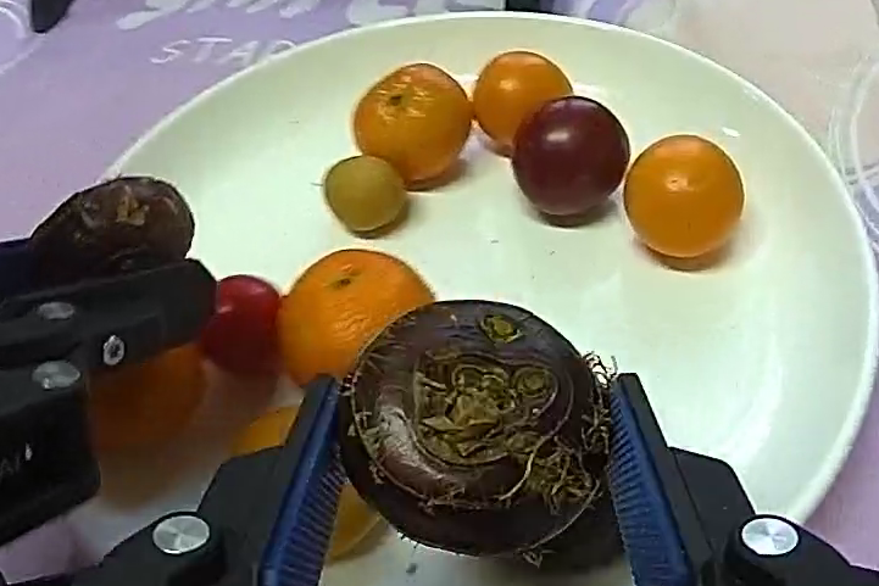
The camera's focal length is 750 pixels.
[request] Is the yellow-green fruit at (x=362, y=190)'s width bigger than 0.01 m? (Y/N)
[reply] Y
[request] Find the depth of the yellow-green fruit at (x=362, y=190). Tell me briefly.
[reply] Around 0.245 m.
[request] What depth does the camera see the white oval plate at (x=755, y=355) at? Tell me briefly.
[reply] About 0.202 m from the camera.
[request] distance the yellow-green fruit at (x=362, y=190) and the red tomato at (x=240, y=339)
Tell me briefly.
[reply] Around 0.067 m, point to point.
